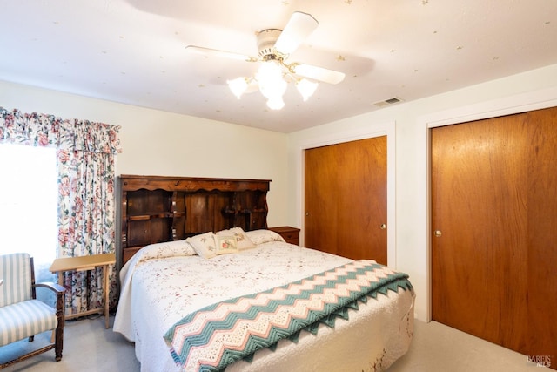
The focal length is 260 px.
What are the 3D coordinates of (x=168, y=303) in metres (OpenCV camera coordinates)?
(-0.72, 0.77, 1.71)

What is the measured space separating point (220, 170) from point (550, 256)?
11.8ft

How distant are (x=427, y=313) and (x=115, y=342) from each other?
3.13 metres

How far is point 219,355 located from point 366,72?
2.24 m

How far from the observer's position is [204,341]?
123cm

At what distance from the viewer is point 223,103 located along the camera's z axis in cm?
297

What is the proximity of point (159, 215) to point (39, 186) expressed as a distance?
1.16m

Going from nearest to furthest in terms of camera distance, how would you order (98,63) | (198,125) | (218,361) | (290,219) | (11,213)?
(218,361) < (98,63) < (11,213) < (198,125) < (290,219)

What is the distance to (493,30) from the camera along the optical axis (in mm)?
1600

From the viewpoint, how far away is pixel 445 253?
2.73 m

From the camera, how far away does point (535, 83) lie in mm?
2150

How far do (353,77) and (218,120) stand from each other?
2.09 meters

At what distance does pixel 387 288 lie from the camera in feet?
6.50

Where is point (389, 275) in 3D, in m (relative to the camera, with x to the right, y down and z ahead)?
(0.90, 0.73, 2.11)

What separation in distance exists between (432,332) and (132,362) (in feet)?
9.13

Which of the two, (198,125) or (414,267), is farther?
(198,125)

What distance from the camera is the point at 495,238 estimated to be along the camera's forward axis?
2.41 meters

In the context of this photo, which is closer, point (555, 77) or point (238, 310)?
point (238, 310)

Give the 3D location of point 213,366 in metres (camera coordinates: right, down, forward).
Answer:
(-0.28, 0.78, 1.12)

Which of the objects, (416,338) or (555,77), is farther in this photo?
(416,338)

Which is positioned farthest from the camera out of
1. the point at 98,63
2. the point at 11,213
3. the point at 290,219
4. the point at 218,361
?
the point at 290,219

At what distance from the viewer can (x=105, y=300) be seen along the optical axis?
2.68 m

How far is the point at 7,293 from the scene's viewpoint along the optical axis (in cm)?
220
